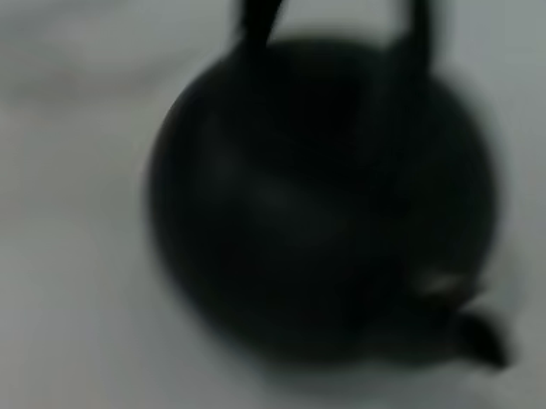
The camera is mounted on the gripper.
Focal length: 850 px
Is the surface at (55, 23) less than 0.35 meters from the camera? no
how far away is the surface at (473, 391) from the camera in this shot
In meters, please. 0.308
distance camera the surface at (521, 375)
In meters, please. 0.314
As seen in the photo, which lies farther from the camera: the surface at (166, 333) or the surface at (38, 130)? surface at (38, 130)
